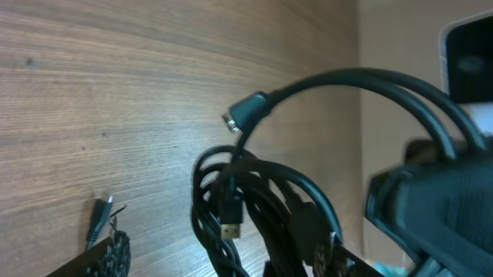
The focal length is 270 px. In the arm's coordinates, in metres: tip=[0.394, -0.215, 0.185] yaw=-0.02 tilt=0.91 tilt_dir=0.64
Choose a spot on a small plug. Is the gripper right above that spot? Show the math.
Small plug: pixel (103, 205)
Going straight down, the gripper lands at: (60, 195)
Gap right in the image: about 0.038 m
Gap up in the image: about -0.011 m
Image right, in the arm's axes = (cos(yaw), sin(yaw)) = (cos(-0.02), sin(-0.02)) = (1.000, -0.020)
Image up, in the arm's axes = (-sin(yaw), cos(yaw)) = (0.020, 1.000)
Move = gap right * image right + gap up * image up = 0.038 * (1.000, -0.020) + (-0.011) * (0.020, 1.000) = (0.038, -0.012) m
Target = tip + move = (0.394, -0.215) + (0.038, -0.012) = (0.432, -0.227) m
Distance to move = sqrt(0.038^2 + (-0.012)^2) = 0.040 m
Lined up (within 0.02 m)? 0.040 >= 0.02, so no
